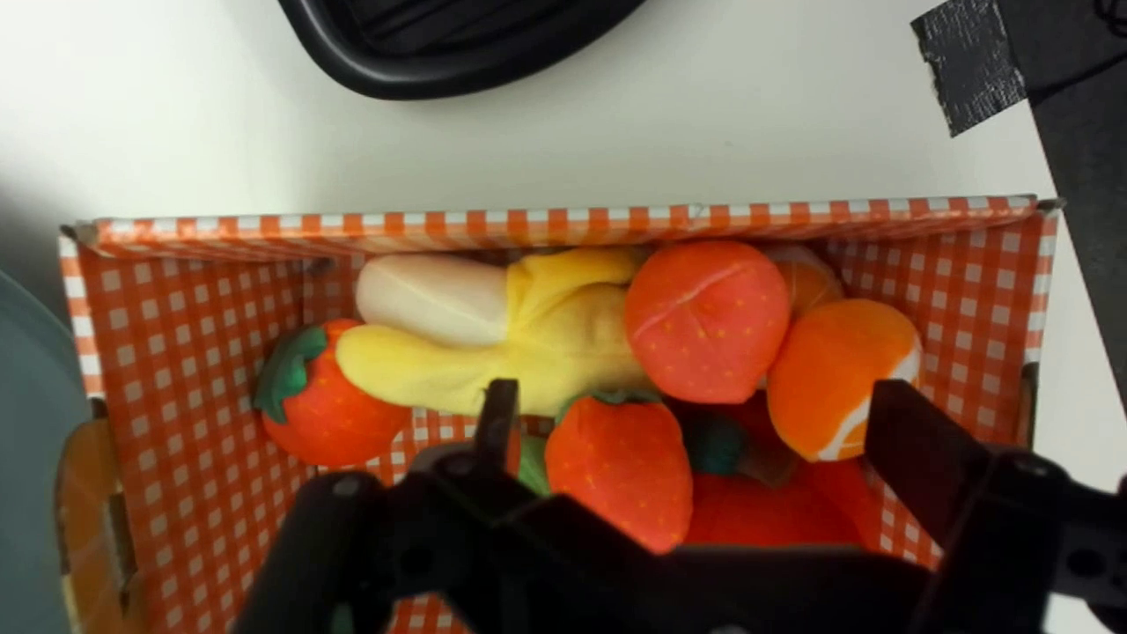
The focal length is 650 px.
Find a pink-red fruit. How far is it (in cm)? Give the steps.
Position in the image: (708, 321)
Endpoints: (624, 322), (789, 322)
Size in pixels = 789 - 624 = 165 px
Real size ≈ 5.0 cm
Distance = focal length × real size / size in pixels = 650 × 5.0 / 165 = 19.7 cm
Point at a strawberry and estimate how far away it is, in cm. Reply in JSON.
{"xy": [621, 472], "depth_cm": 20.0}
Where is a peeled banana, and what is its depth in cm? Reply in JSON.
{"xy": [459, 362], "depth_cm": 21.4}
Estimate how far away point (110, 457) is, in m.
0.174
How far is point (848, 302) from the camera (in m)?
0.206
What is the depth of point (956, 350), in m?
0.203
